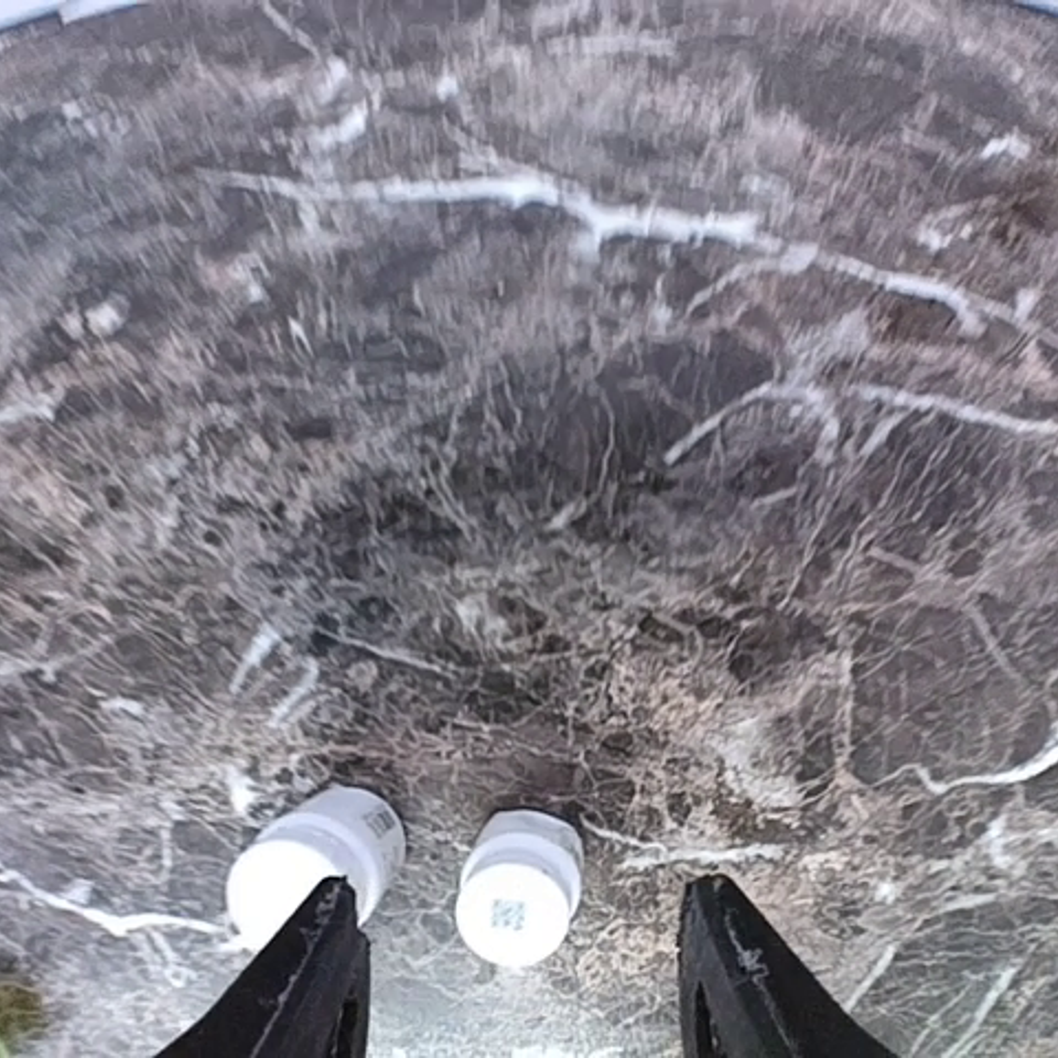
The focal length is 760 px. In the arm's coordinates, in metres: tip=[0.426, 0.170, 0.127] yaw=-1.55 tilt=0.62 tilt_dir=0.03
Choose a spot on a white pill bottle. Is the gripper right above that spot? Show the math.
White pill bottle: at (521, 882)
Going straight down, the gripper lands at: (528, 784)
Error right in the picture ≈ -0.001 m
Error up in the picture ≈ -0.014 m
Picture right, in the arm's axes = (cos(yaw), sin(yaw)) = (cos(-1.55), sin(-1.55)) = (0.021, -1.000)
Picture up, in the arm's axes = (-sin(yaw), cos(yaw)) = (1.000, 0.021)
Move = error right × picture right + error up × picture up = -0.001 × (0.021, -1.000) + (-0.014) × (1.000, 0.021) = (-0.014, 0.001) m
Goal = tip + move = (0.426, 0.170) + (-0.014, 0.001) = (0.412, 0.171) m
Distance to move = √((-0.014)² + 0.001²) = 0.014 m
Lined up (within 0.02 m)? 0.014 < 0.02, so yes
